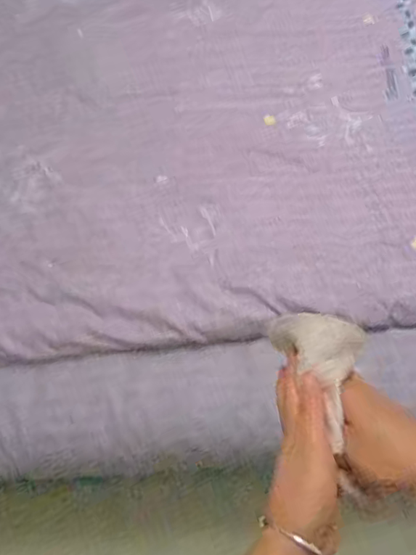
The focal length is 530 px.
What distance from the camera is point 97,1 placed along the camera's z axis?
126.4cm

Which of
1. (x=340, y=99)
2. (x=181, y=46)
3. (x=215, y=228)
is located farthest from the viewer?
(x=181, y=46)

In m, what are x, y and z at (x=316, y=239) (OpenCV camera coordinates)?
(0.194, -0.068, 0.925)

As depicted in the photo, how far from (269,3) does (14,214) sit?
78.2cm

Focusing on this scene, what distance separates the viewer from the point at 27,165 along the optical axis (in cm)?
111.2

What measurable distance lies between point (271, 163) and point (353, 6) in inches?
20.03

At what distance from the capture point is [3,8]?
130.6 centimetres

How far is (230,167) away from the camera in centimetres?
102.0

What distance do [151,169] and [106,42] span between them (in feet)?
1.29

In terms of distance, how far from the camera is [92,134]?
113.4 centimetres

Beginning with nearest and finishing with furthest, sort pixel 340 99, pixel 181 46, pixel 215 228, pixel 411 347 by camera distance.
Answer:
pixel 411 347
pixel 215 228
pixel 340 99
pixel 181 46

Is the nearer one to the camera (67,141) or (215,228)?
(215,228)

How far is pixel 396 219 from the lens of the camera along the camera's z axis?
929mm

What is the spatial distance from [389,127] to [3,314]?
0.80m

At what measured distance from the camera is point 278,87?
111.5 cm

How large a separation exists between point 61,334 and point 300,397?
0.60m

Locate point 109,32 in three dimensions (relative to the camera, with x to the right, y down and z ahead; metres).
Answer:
(-0.236, -0.586, 1.228)

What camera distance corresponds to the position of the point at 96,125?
1143 mm

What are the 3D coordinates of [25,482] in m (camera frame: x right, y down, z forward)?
(-0.308, 0.344, 1.039)

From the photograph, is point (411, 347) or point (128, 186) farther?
point (128, 186)

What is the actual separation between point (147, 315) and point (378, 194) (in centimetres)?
47.1

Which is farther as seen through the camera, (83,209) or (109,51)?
(109,51)

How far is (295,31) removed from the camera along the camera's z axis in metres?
1.18
